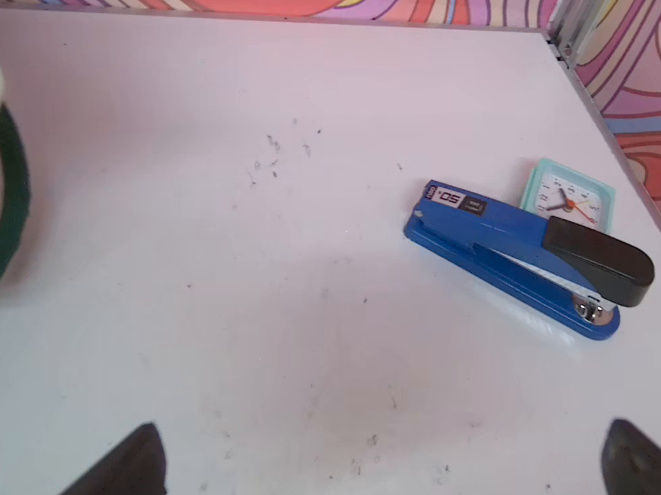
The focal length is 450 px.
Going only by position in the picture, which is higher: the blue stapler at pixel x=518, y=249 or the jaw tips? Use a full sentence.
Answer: In the picture, the blue stapler at pixel x=518, y=249 appears higher than the jaw tips.
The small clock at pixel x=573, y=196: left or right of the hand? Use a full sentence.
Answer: To grasp the small clock at pixel x=573, y=196, the jaws have to slide right.
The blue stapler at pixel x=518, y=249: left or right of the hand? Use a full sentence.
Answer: To grasp the blue stapler at pixel x=518, y=249, the jaws have to slide right.
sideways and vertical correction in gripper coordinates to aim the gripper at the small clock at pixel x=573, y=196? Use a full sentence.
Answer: It's 14 cm right and 7 cm down in the gripper's frame.
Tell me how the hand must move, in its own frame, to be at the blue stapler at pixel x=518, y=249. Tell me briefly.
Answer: It's 8 cm right, 7 cm down and 18 cm forward.
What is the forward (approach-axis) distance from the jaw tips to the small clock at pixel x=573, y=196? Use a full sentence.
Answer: Along the tool axis, the small clock at pixel x=573, y=196 sits beyond the tool tip by 25 cm.
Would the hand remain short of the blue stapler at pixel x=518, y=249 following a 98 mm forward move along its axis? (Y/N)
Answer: Y
